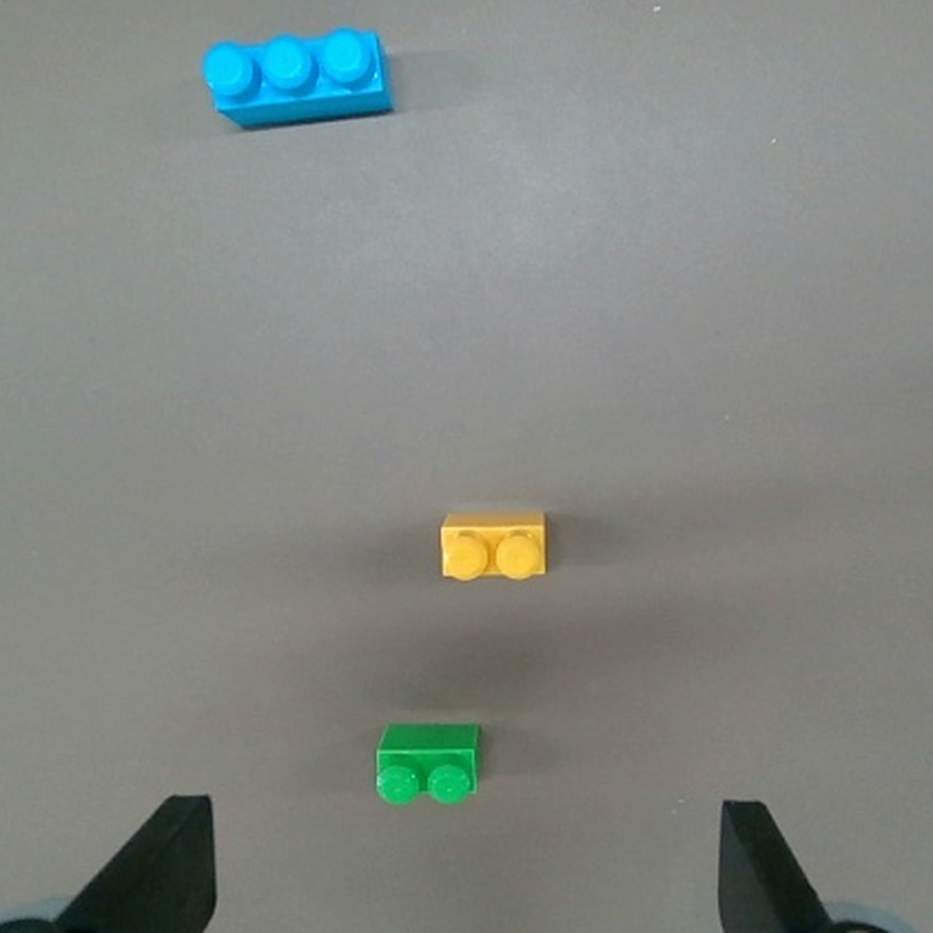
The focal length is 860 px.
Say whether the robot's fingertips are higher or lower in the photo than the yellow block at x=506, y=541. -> lower
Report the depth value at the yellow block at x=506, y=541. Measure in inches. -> ~19.9 inches
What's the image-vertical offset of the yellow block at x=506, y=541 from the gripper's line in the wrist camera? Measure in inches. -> 0.2 inches up
